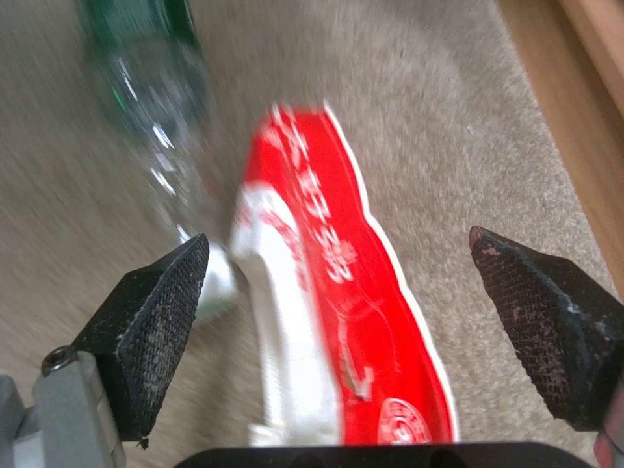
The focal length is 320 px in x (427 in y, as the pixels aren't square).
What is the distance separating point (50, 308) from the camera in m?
0.16

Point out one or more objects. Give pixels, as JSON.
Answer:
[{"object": "small clear plastic bottle", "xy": [153, 123]}, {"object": "flat red-and-white wrapper", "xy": [338, 286]}]

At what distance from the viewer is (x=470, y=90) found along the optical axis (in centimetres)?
31.9

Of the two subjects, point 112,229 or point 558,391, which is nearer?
point 558,391

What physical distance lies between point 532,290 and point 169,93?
0.22 m

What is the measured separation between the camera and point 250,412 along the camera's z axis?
0.577ft

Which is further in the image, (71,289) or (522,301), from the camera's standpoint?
(71,289)

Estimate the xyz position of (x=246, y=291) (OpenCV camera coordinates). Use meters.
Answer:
(-0.041, 0.026, 0.195)

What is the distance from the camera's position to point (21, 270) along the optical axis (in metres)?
0.16

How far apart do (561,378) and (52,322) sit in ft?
0.70

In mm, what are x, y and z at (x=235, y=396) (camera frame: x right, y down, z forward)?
(-42, 68, 176)

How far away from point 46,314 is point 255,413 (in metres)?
0.12

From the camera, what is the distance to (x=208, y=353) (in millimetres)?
179

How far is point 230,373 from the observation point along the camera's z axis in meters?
0.18

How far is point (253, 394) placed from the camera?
17.9 cm

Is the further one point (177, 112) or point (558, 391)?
point (177, 112)

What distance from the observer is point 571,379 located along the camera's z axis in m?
0.08

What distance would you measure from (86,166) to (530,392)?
0.32 meters
